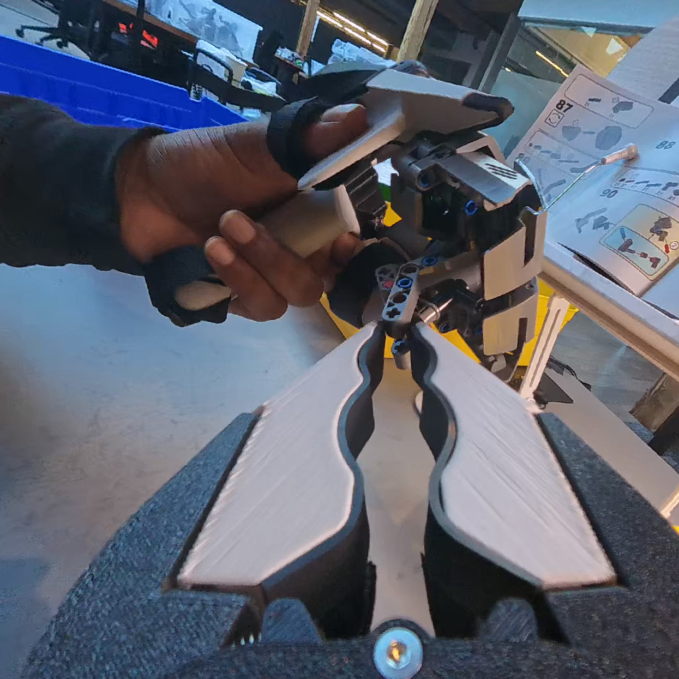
- Find the distance between the spot at pixel x=670, y=317 and the camera. In centimetres, please. Round it. Just the number.
= 22
- distance camera the spot at pixel x=98, y=212
In centimetres, please. Round it. Just the number.
= 23
- Which has the larger depth value, the spot at pixel x=622, y=485 or the spot at pixel x=96, y=199?
= spot at pixel x=96, y=199
- closest to cam between the spot at pixel x=552, y=427 and the spot at pixel x=554, y=187?
= spot at pixel x=552, y=427
- Distance of the spot at pixel x=414, y=39 from camera < 820 cm? Yes or no?
= yes
- Can you estimate how far the spot at pixel x=552, y=427 is from the spot at pixel x=554, y=187? In centimetres, please. Round it. Just the number.
= 30
